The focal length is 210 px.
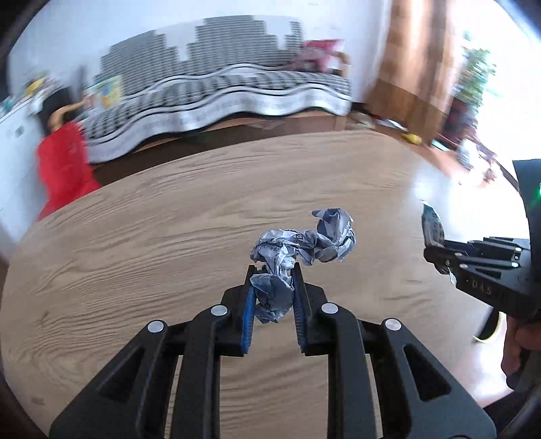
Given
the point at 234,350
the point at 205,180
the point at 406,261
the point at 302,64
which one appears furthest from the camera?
the point at 302,64

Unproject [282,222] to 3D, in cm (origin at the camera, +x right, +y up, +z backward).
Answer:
(1.6, -0.4, -28.1)

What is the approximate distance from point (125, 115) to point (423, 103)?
220.5 cm

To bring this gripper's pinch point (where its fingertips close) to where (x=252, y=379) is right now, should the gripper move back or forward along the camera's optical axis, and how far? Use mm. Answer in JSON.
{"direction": "forward", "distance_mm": 22}

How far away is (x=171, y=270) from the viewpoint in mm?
229

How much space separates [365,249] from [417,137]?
6.119 feet

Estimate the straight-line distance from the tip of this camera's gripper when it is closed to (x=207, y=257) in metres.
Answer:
0.137

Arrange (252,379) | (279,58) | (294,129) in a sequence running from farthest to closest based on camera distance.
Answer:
(294,129) → (279,58) → (252,379)

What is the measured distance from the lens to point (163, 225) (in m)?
0.276

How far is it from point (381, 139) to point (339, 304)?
0.470 m

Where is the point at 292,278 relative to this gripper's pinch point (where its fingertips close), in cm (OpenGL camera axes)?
(1.2, 0.4, 2.6)

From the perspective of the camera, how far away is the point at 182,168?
371 mm

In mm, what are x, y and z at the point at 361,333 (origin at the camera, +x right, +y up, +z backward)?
(35, -44, -66)

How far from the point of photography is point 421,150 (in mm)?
1395

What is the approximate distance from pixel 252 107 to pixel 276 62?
644 millimetres

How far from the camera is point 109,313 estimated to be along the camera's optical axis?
181mm

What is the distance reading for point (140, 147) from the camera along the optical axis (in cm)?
77.6

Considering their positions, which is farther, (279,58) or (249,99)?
(279,58)

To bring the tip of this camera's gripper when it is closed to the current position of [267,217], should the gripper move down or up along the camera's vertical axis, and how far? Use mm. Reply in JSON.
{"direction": "up", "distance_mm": 38}

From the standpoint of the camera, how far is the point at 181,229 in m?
0.271

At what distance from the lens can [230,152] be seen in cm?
40.3

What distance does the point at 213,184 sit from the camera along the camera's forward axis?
336mm

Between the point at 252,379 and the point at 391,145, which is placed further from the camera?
the point at 391,145

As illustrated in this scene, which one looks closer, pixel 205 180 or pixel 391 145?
pixel 205 180

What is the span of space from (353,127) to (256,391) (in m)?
1.774

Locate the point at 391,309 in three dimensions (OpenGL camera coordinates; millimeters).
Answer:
(139, -104, -194)

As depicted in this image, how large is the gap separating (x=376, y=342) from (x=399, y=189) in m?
0.358
